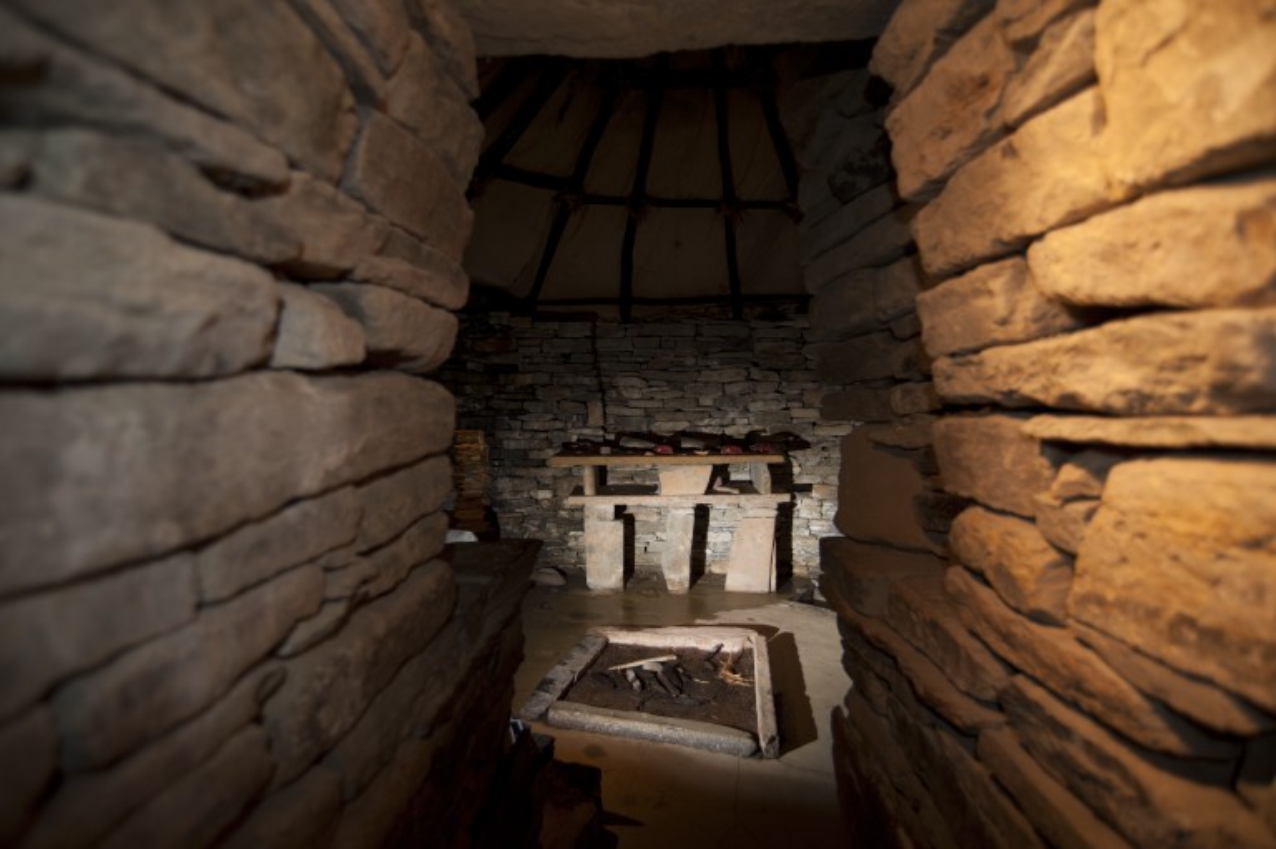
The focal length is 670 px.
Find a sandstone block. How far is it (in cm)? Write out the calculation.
Pixel: (1077, 673)
Endpoints: (944, 583), (1230, 756)
Apparent size = √((1230 − 944)² + (756 − 583)²) = 334 px
Real size ≈ 38.0 cm
Depth = focal length × real size ÷ apparent size = 670 × 38.0 ÷ 334 = 76.2 cm
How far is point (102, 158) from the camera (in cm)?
58.8
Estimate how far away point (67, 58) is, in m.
0.568
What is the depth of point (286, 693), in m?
0.734
